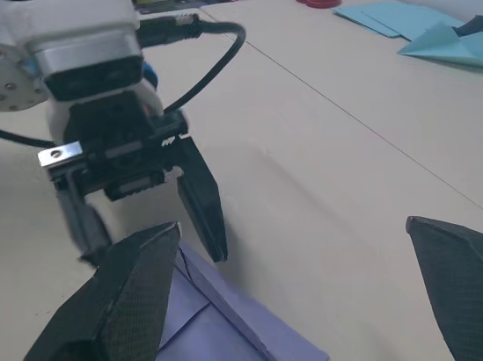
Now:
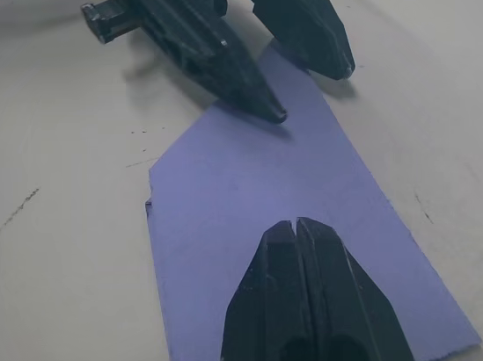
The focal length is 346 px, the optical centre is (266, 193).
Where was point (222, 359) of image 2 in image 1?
on the gripper
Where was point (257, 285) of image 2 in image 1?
on the gripper
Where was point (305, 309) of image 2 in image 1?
on the gripper
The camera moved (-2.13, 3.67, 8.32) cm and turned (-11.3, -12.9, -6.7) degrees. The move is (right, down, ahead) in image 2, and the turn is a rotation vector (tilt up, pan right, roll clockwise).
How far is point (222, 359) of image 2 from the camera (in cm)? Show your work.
Same point in image 1: it moves with the camera, so can't triangulate
Estimated depth ≈ 5.8 cm
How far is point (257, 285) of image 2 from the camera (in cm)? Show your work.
Same point in image 1: it moves with the camera, so can't triangulate
Estimated depth ≈ 7.0 cm
